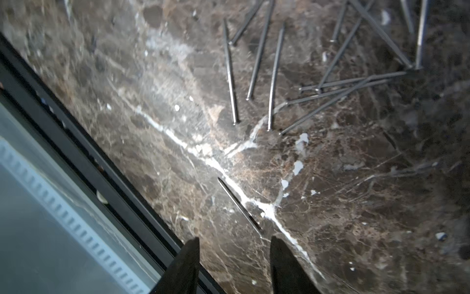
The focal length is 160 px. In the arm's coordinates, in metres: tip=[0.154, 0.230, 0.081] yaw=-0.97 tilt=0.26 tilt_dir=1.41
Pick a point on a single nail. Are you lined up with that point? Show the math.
Single nail: pixel (239, 205)
Going straight down, the gripper lands at: (247, 184)
Error right in the image ≈ -0.008 m
Error up in the image ≈ -0.024 m
Image right, in the arm's axes = (cos(yaw), sin(yaw)) = (cos(-0.97), sin(-0.97)) = (0.565, -0.825)
Image up, in the arm's axes = (-sin(yaw), cos(yaw)) = (0.825, 0.565)
Move = error right × image right + error up × image up = -0.008 × (0.565, -0.825) + (-0.024) × (0.825, 0.565) = (-0.024, -0.007) m
Target = tip + move = (0.154, 0.230) + (-0.024, -0.007) = (0.130, 0.223) m
Distance to move = √((-0.024)² + (-0.007)²) = 0.025 m
Lined up (within 0.02 m)? 0.025 ≥ 0.02, so no
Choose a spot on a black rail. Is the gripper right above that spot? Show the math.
Black rail: pixel (88, 157)
Going straight down, the gripper lands at: (247, 184)
Error right in the image ≈ -0.181 m
Error up in the image ≈ 0.016 m
Image right, in the arm's axes = (cos(yaw), sin(yaw)) = (cos(-0.97), sin(-0.97)) = (0.565, -0.825)
Image up, in the arm's axes = (-sin(yaw), cos(yaw)) = (0.825, 0.565)
Move = error right × image right + error up × image up = -0.181 × (0.565, -0.825) + 0.016 × (0.825, 0.565) = (-0.089, 0.158) m
Target = tip + move = (0.154, 0.230) + (-0.089, 0.158) = (0.065, 0.388) m
Distance to move = √((-0.089)² + 0.158²) = 0.181 m
Lined up (within 0.02 m)? 0.181 ≥ 0.02, so no
